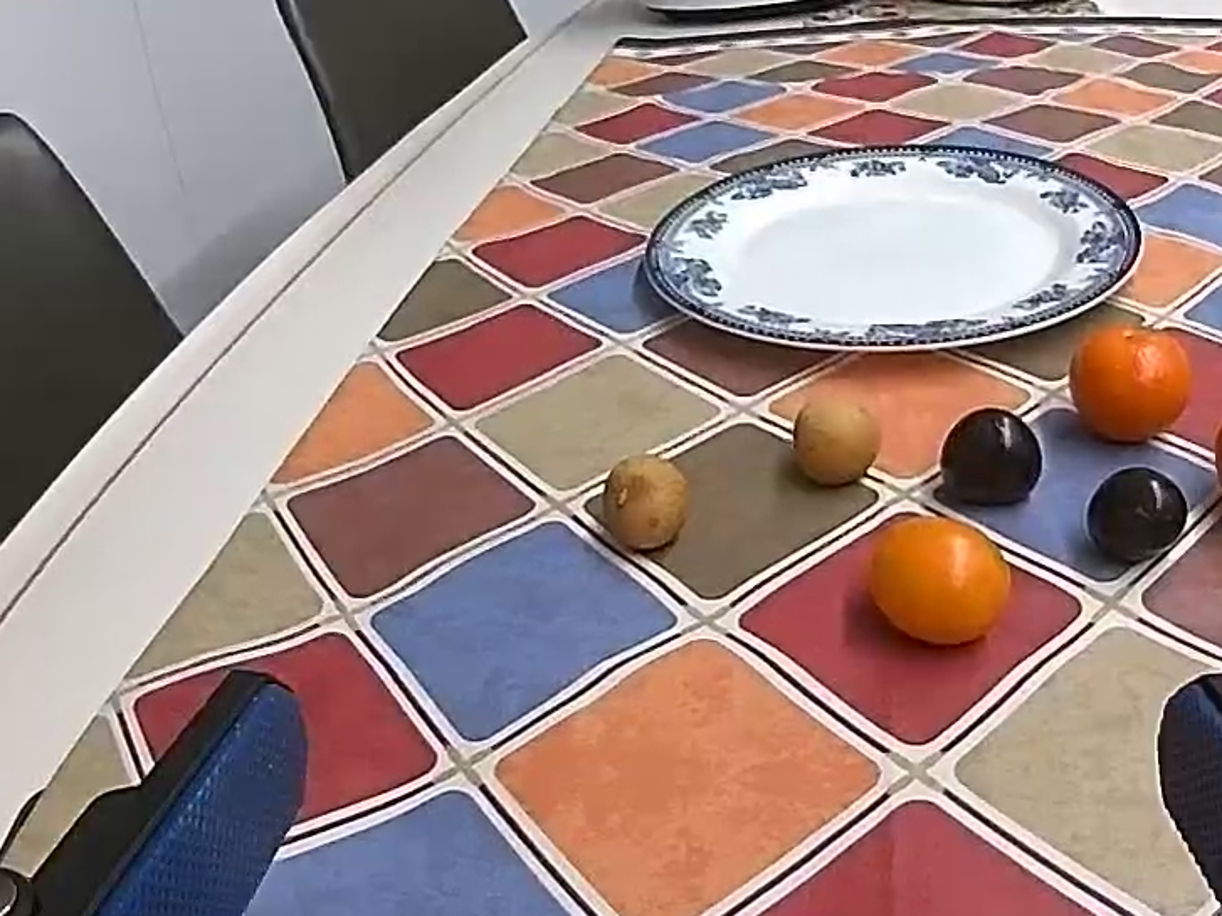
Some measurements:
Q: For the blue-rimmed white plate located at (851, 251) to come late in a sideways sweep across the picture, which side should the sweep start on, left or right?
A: left
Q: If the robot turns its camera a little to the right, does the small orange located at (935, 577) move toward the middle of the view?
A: yes
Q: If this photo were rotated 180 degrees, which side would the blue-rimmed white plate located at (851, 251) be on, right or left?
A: left
